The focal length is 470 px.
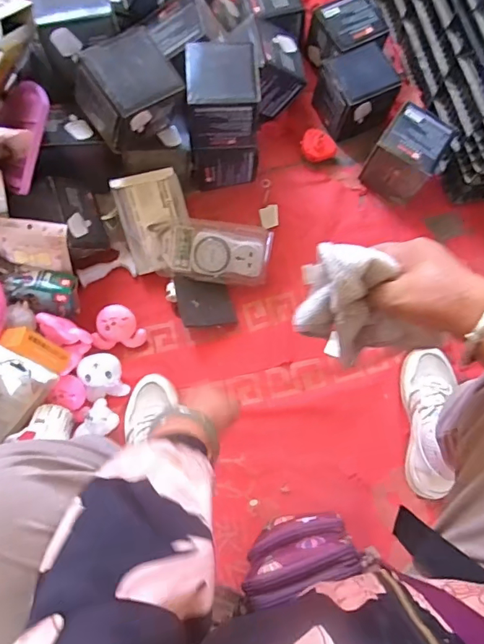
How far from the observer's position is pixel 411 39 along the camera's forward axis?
96.3 centimetres

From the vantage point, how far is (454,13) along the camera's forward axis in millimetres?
807

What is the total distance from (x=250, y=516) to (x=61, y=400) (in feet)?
1.178

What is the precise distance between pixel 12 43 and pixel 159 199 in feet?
1.023

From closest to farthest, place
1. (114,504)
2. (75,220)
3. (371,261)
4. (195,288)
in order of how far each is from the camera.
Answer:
1. (114,504)
2. (371,261)
3. (75,220)
4. (195,288)

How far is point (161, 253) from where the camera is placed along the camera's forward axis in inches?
32.53

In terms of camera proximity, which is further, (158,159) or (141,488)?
(158,159)

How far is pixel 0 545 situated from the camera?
32.2 centimetres

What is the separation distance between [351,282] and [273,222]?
567mm

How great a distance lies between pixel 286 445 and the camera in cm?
79.1

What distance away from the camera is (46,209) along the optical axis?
72.6cm

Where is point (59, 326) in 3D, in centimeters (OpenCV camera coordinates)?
(-29.1, 0.7, 75.0)

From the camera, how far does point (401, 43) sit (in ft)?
3.286

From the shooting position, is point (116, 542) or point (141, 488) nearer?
point (116, 542)

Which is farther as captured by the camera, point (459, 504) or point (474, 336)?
point (459, 504)

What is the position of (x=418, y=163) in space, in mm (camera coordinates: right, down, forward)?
(314, -282, 835)

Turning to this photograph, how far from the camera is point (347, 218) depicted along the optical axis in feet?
2.968

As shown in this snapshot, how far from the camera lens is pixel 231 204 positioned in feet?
3.051

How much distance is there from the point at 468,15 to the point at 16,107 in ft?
2.562

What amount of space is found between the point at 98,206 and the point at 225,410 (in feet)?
1.715

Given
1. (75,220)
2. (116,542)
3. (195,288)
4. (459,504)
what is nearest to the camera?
(116,542)

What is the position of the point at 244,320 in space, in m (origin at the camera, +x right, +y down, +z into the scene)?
(0.004, -0.003, 0.847)

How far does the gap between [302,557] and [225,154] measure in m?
0.667
